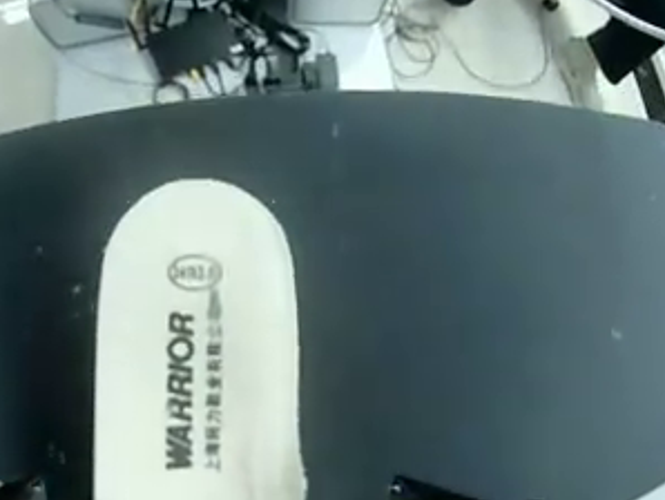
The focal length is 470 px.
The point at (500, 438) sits 34.5 centimetres from the camera.
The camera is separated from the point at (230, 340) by 14.8 centimetres.
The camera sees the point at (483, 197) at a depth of 36.6 centimetres.
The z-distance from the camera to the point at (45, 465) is 28.0 centimetres.
